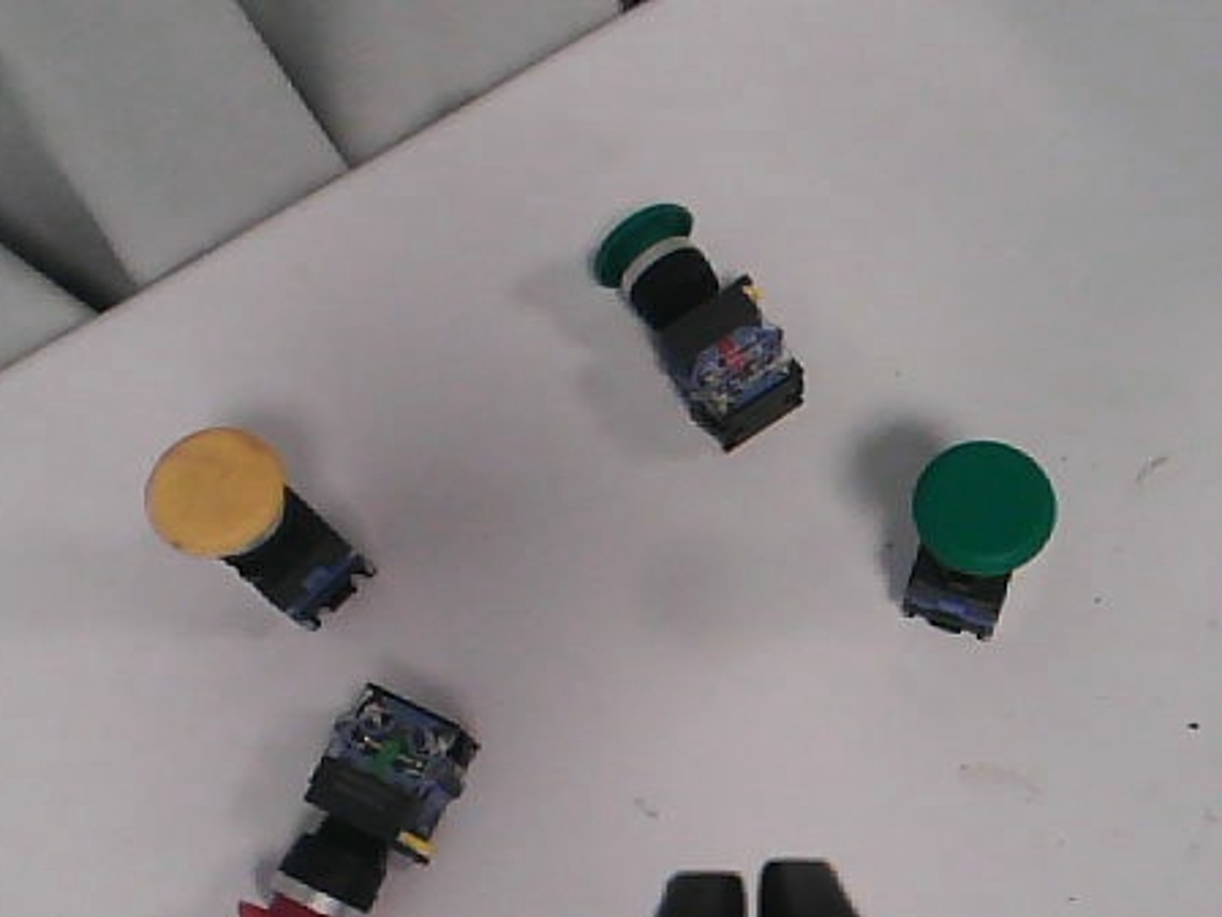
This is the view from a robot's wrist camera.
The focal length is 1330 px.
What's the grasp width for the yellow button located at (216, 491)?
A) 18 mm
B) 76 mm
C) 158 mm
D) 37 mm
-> D
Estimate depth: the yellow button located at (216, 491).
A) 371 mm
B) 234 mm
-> A
